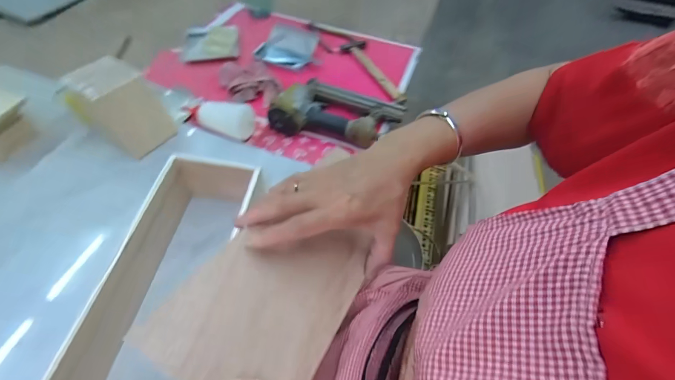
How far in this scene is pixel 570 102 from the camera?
0.976 feet

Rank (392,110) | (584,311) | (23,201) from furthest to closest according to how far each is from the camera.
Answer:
1. (392,110)
2. (23,201)
3. (584,311)

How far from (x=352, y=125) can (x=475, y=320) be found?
1.447ft

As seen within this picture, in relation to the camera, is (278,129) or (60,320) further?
(278,129)

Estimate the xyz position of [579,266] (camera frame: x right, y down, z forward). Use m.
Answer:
(0.136, 0.043, 0.182)

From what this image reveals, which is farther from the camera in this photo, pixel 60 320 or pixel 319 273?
pixel 60 320

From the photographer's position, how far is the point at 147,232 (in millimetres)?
429

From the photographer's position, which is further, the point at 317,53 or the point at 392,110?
the point at 317,53

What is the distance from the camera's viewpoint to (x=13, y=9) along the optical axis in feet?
3.052

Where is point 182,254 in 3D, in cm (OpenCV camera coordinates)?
(-21.7, 9.0, 43.9)

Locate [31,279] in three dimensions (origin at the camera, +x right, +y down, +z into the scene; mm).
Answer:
(-410, 120, 416)

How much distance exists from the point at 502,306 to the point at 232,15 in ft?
3.098

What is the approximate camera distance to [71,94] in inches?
18.75

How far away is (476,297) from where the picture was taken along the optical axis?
0.736 ft

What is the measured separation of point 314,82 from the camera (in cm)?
67.1

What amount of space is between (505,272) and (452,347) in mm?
62

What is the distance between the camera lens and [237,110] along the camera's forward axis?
0.577 meters

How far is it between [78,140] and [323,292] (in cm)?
50.3

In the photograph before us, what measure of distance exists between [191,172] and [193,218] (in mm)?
71

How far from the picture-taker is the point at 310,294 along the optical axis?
29.5cm

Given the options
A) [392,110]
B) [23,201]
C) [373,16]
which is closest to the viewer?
[23,201]

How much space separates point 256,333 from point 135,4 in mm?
969

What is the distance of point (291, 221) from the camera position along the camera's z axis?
0.952 ft
